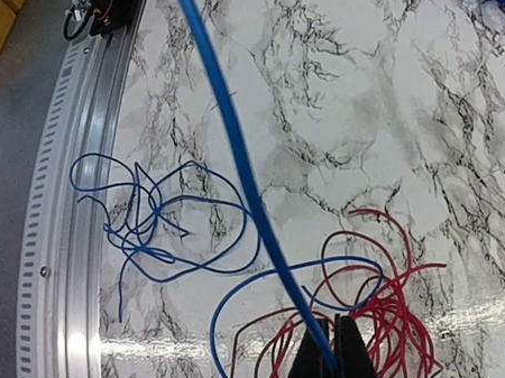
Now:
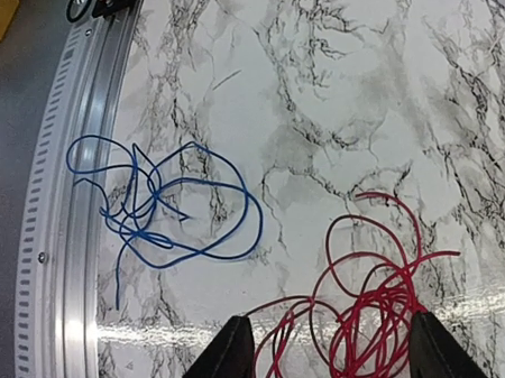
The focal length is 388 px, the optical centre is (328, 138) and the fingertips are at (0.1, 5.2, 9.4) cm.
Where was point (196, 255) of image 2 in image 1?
[197, 269]
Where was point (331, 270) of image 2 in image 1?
[326, 283]
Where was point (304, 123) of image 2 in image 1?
[299, 144]
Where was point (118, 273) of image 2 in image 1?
[120, 286]
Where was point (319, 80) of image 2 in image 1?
[313, 101]
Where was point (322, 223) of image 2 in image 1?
[317, 239]
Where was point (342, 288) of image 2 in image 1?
[337, 299]
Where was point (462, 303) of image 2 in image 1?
[451, 312]
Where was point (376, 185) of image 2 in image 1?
[368, 202]
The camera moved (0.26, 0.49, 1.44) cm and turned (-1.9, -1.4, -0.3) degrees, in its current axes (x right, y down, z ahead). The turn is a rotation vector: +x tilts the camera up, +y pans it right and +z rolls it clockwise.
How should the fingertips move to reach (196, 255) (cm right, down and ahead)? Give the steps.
Same point in image 1: (197, 269)
Lens distortion: too large to triangulate
Estimated depth ≈ 25.1 cm
Right of the camera ≈ -9.2 cm
Down from the camera ≈ 8.1 cm
From the fingertips = (right, down, depth) − fingertips = (-9.2, 8.1, 25.1) − (0.1, 5.2, 9.4) = (-9.3, 2.9, 15.7) cm
Between the fingers? no
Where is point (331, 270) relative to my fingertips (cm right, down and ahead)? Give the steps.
Same point in image 1: (326, 283)
Lens distortion: small
Corrected for the turn = (326, 283) rotated by (1.9, 1.4, 0.3) degrees = (335, 269)
Shift in x = 335 − 331 = 4 px, too small to triangulate
Estimated depth ≈ 21.8 cm
Right of the camera ≈ 0.2 cm
Down from the camera ≈ 7.7 cm
From the fingertips = (right, down, depth) − fingertips = (0.2, 7.7, 21.8) − (0.1, 5.2, 9.4) = (0.1, 2.5, 12.4) cm
Between the fingers? no
